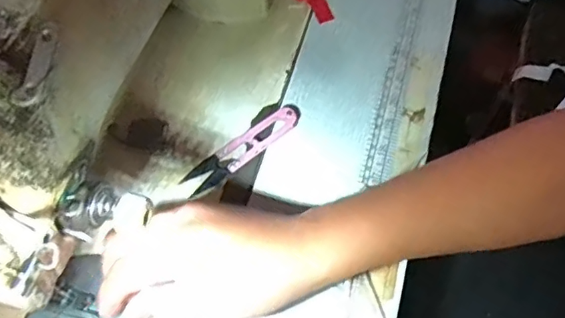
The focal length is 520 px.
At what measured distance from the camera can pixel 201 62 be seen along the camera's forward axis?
46.4 centimetres

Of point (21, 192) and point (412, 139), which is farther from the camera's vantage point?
point (412, 139)

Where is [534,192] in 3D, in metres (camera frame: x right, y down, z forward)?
(0.158, 0.021, 0.315)

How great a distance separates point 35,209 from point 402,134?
285 mm

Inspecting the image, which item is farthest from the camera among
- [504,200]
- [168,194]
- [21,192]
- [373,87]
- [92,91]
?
[373,87]

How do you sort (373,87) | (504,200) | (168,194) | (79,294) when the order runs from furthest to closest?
(373,87) → (168,194) → (79,294) → (504,200)

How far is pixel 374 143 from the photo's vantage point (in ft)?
1.376

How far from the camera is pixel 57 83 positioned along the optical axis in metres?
0.221

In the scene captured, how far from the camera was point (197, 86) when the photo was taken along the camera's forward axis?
0.453m

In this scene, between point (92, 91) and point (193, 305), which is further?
point (193, 305)

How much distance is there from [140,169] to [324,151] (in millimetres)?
144

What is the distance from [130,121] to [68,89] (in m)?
0.200

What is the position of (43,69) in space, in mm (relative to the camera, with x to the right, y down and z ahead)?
(-87, -33, 201)

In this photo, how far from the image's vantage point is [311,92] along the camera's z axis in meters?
0.442

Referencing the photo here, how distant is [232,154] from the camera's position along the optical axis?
0.418 m

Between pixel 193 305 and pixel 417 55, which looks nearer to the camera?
pixel 193 305

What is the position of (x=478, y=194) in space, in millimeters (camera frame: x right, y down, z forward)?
(125, 23, 322)

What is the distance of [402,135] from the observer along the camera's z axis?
1.390 feet

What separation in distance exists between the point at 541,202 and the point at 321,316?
0.164 metres

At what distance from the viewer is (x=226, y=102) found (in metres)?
0.445

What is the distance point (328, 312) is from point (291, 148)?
0.429 ft

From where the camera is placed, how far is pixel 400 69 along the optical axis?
453 mm
